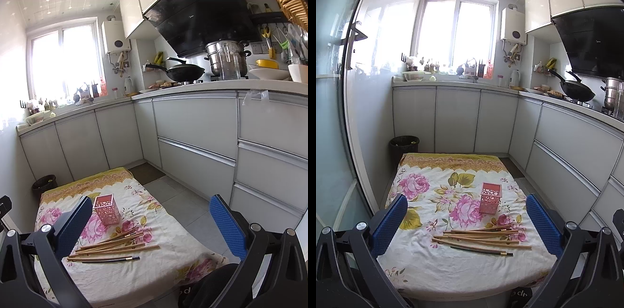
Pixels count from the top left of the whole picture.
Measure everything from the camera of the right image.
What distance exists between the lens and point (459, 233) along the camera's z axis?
0.445 meters

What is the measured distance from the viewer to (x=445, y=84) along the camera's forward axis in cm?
116.5

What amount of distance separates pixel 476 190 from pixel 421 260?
15.96 inches

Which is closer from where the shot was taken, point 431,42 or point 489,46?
point 431,42

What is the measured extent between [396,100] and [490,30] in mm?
1623

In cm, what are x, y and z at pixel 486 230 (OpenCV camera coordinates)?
(5.9, 26.9, 46.3)

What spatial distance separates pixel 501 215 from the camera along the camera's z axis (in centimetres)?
53.4

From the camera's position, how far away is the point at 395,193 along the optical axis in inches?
22.25

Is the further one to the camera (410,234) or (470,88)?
(470,88)

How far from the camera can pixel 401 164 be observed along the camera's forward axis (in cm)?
79.6

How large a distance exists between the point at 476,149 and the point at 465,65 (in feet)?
3.576

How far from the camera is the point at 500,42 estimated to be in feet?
4.890

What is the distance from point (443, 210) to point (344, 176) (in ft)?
1.273

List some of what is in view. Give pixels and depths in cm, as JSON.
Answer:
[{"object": "floral tablecloth", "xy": [429, 265], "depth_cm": 31.5}]

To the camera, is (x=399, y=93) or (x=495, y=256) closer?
(x=495, y=256)

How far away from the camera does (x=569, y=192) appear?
75.5 centimetres

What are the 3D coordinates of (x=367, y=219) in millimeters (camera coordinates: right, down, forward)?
(-435, 280, 465)

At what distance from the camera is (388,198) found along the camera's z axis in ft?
1.788
